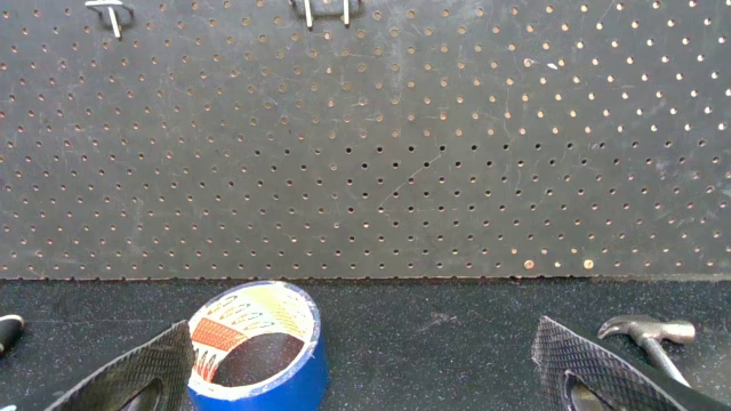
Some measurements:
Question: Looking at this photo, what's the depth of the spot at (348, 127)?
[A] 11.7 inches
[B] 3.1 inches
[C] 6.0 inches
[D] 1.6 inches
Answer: A

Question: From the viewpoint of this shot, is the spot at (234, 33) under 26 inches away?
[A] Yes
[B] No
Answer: A

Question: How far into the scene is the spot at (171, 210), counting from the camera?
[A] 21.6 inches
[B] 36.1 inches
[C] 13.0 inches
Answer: C

